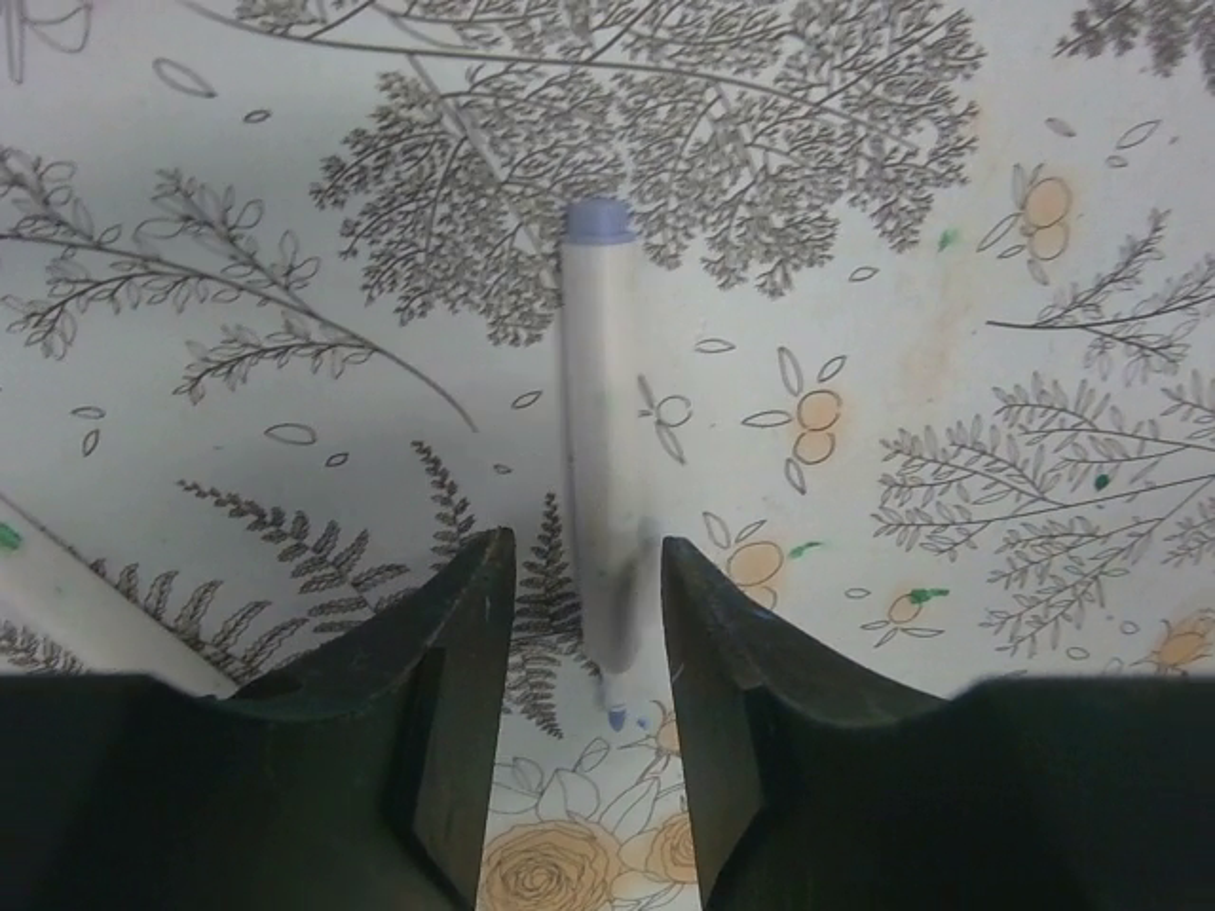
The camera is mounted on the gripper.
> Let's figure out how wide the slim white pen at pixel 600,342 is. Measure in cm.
1.4 cm
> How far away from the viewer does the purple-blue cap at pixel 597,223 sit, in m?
0.133 m
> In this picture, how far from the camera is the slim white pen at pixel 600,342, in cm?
14.1 cm
